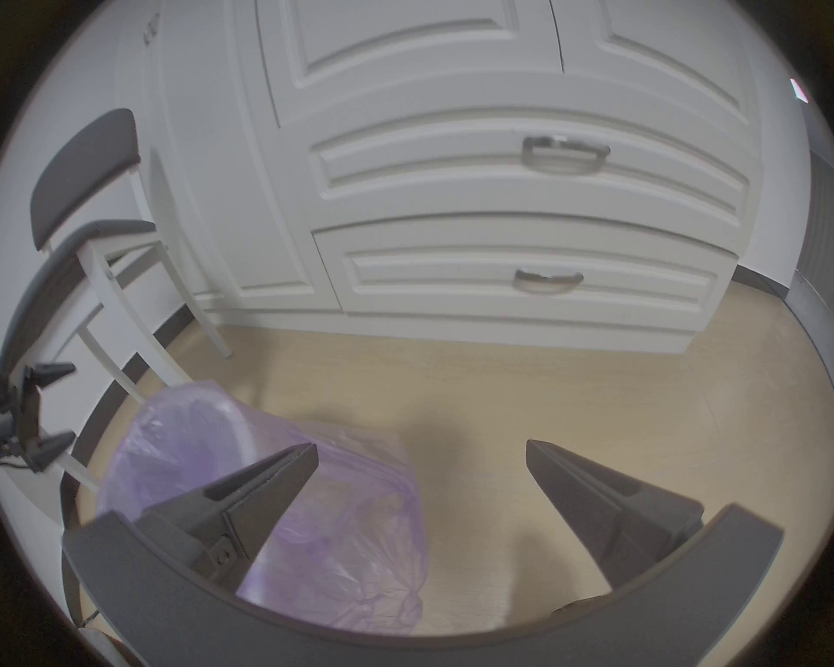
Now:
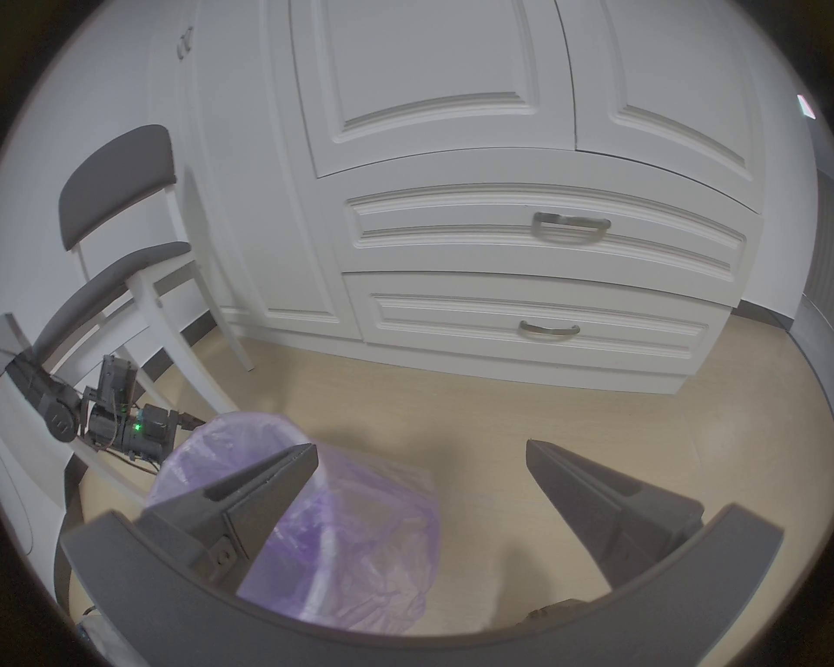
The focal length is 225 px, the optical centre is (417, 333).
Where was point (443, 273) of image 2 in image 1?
[424, 218]
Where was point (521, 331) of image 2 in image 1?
[516, 282]
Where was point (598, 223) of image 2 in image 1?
[596, 149]
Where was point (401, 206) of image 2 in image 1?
[372, 144]
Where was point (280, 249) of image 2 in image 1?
[246, 216]
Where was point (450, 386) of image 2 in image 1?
[440, 353]
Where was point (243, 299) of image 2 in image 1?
[215, 281]
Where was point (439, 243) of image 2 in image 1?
[417, 182]
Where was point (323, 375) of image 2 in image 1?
[302, 353]
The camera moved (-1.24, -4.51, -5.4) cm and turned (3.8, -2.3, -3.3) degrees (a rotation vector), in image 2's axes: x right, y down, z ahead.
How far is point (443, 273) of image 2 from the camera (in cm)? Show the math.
Match in image 1: (424, 218)
Lens distortion: too large to triangulate
Depth ≈ 37.2 cm
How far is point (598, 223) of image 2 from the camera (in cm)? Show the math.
Match in image 1: (596, 149)
Lens distortion: too large to triangulate
Depth ≈ 23.2 cm
